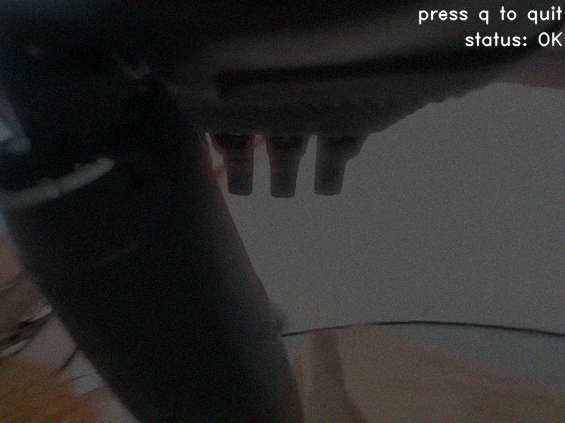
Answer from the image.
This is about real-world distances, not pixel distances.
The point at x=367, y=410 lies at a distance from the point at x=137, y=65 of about 24 centimeters.
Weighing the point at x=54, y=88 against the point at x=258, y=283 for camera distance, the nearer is the point at x=54, y=88.
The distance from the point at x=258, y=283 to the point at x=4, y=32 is 6 centimeters.
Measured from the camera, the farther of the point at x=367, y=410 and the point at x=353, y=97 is the point at x=367, y=410.
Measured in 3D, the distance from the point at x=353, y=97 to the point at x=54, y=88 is 5 centimeters.
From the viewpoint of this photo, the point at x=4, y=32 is 5 centimeters away.
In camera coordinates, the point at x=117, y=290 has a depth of 6 centimeters.
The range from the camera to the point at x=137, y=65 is 5 centimeters.
